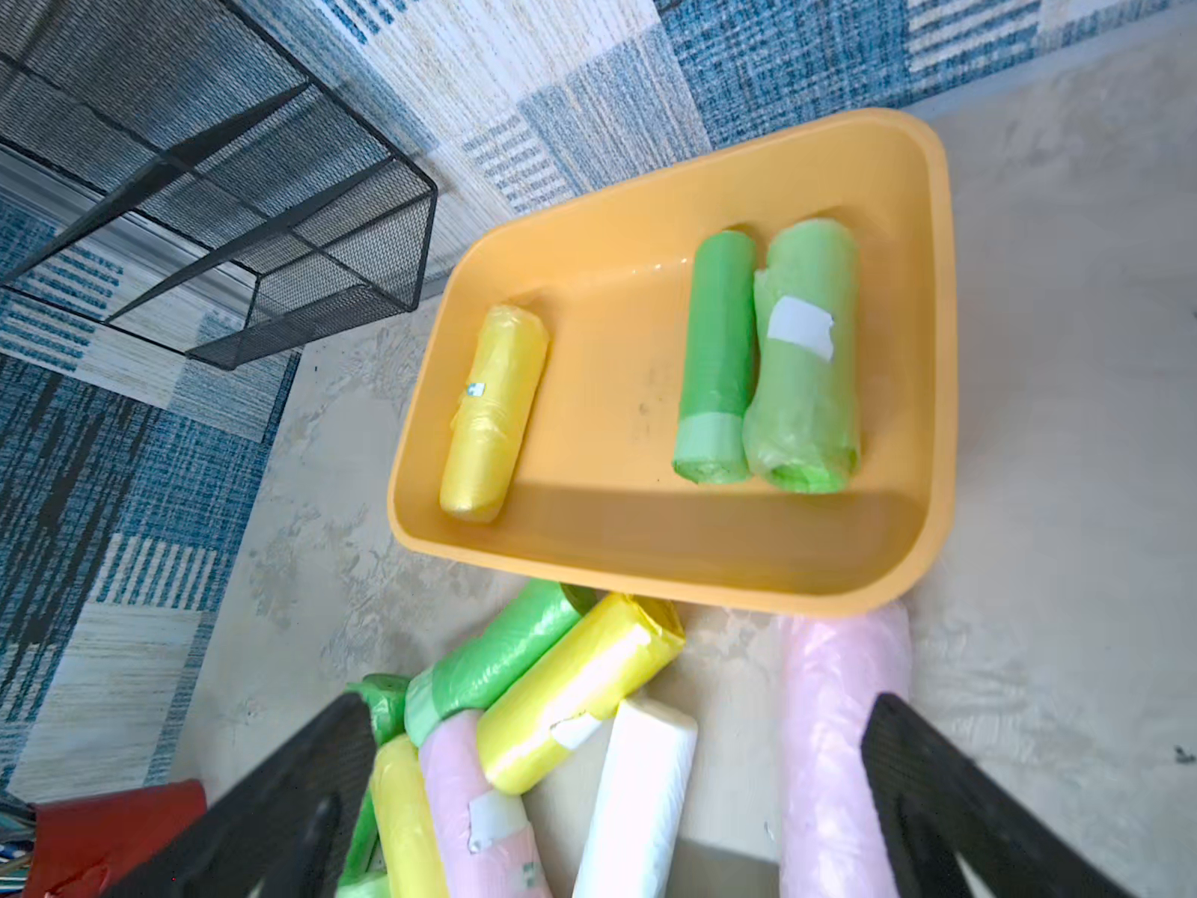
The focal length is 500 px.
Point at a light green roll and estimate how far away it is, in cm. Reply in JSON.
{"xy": [800, 358], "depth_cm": 25.9}
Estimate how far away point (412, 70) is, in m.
0.391
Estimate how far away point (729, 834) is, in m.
0.259
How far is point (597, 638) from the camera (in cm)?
27.9
